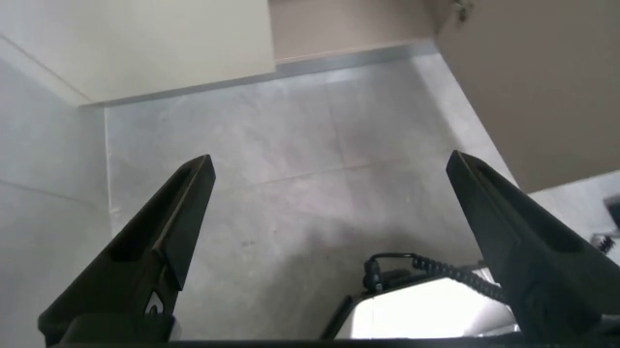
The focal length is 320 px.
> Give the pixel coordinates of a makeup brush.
Can't see any makeup brush
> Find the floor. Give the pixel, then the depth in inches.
(290, 126), 31.2 inches
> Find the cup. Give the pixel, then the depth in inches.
No cup visible
